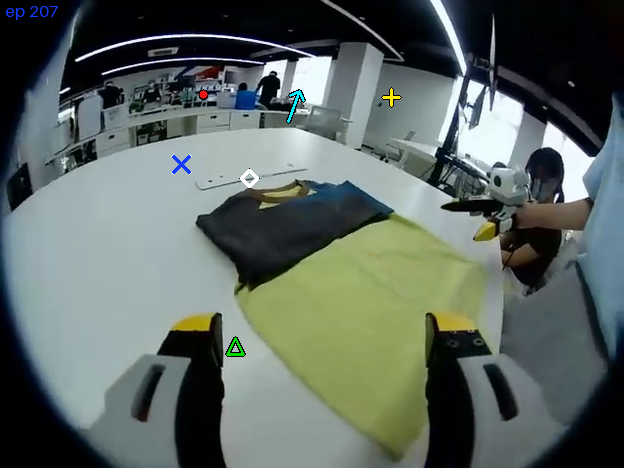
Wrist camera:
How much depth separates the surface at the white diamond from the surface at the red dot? 11.4 feet
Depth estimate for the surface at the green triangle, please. 0.5 feet
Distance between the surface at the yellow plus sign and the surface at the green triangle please 18.3 feet
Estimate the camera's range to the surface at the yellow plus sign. 13.7 feet
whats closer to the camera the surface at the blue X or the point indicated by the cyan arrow the surface at the blue X
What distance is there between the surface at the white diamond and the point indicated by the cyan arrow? 20.0 feet
